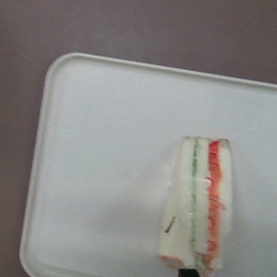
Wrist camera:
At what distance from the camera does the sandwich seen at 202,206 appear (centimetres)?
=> Looks like 41.2 centimetres.
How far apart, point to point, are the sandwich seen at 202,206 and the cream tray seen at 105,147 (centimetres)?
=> Around 12.3 centimetres, point to point.
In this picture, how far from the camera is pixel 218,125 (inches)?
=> The depth is 16.6 inches.
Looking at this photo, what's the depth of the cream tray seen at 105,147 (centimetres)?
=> The cream tray seen at 105,147 sits about 42.5 centimetres away.
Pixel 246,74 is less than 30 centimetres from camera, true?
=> no
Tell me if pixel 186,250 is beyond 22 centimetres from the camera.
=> yes
